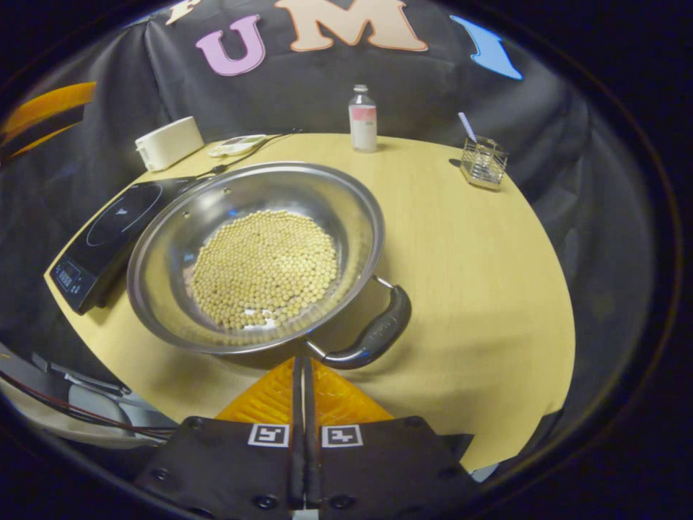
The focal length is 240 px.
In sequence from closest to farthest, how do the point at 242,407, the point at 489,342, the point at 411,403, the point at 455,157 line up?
the point at 242,407 < the point at 411,403 < the point at 489,342 < the point at 455,157

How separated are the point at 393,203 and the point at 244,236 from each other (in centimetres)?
23.0

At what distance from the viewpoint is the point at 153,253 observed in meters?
0.194

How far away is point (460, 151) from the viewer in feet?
1.831

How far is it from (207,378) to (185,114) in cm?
98.3

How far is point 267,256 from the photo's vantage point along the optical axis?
10.20 inches

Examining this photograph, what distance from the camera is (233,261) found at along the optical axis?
0.251 meters

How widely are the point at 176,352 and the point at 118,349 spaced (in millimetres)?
103

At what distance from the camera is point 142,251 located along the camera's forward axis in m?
0.179

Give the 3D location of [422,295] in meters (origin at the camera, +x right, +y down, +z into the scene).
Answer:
(0.083, 0.042, 0.238)

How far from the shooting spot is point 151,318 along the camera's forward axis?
0.451ft

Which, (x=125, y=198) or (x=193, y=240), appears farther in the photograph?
(x=125, y=198)

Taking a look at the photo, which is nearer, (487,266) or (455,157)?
(487,266)

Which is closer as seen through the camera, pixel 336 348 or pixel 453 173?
pixel 336 348

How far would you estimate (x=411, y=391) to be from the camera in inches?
6.61

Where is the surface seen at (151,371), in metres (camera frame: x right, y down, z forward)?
(-0.199, 0.136, 0.149)

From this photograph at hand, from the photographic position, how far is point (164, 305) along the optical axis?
16.9 cm

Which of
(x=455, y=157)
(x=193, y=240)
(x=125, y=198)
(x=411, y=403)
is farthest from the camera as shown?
(x=455, y=157)

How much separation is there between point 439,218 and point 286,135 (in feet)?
1.913

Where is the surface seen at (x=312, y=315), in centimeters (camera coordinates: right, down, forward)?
(-3.0, 5.7, 20.2)

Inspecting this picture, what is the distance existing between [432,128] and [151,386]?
85.1 centimetres

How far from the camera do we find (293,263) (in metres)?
0.254

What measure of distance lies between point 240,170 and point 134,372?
328mm
